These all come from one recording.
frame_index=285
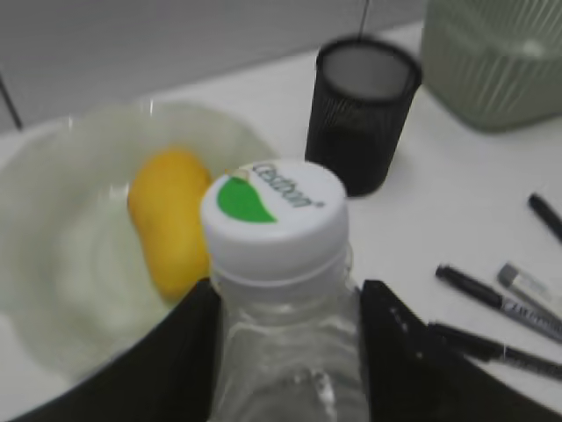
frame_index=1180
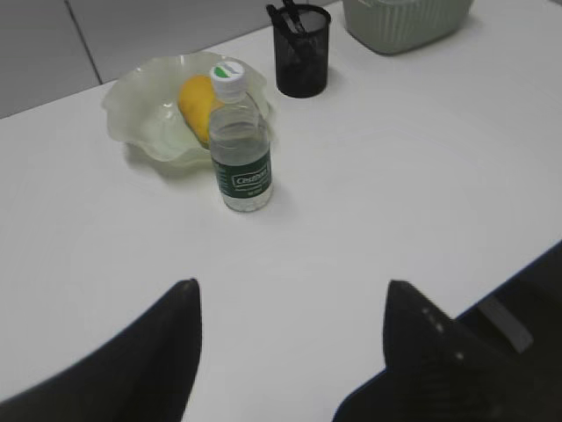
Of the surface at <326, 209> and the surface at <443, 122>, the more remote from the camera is the surface at <443, 122>.
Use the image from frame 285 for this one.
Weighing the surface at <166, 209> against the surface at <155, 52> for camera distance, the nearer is the surface at <166, 209>.
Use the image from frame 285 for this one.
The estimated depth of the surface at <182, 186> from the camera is 289 mm.
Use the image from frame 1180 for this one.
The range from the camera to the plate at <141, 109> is 601 mm.
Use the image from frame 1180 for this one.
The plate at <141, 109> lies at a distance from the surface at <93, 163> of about 101 mm.
